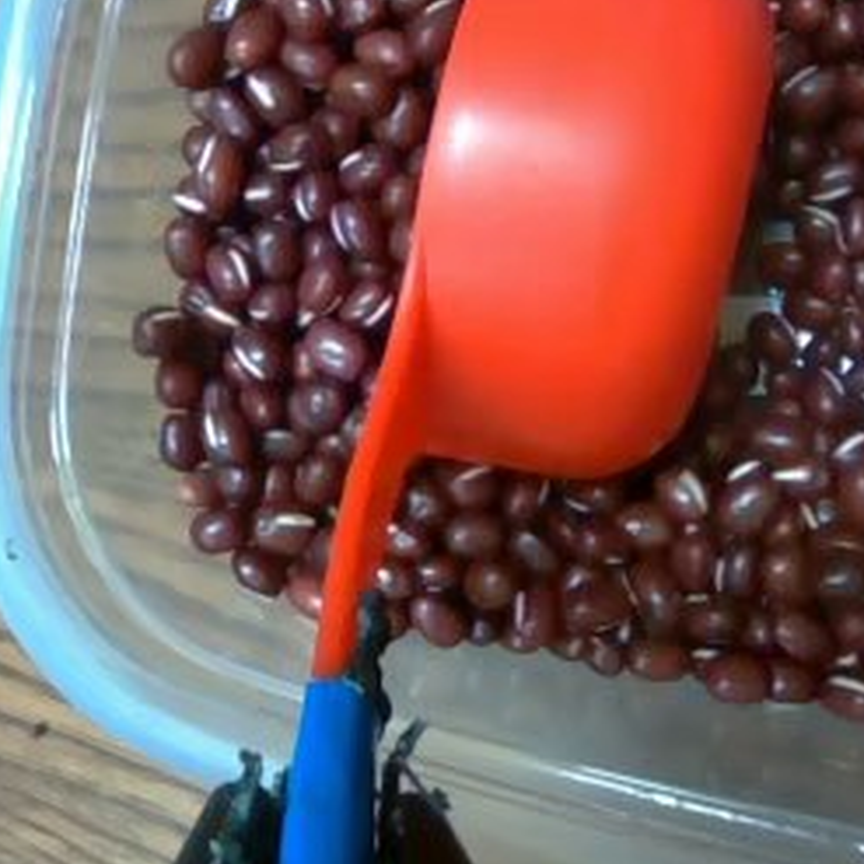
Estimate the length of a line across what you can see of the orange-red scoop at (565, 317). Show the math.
True size: about 3.1 cm
Edge pixels: (405, 279), (708, 352)
Size in pixels = sqrt((708 - 405)^2 + (352 - 279)^2) = 312 px
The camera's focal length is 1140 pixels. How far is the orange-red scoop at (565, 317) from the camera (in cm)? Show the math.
Distance from the camera = focal length * true size / size in pixels = 1140 * 3.1 / 312 = 11.3 cm
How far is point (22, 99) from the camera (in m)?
0.122
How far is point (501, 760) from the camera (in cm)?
17.1
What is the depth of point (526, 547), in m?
0.136
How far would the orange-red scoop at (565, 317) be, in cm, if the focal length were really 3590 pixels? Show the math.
Distance from the camera = focal length * true size / size in pixels = 3590 * 3.1 / 312 = 35.7 cm
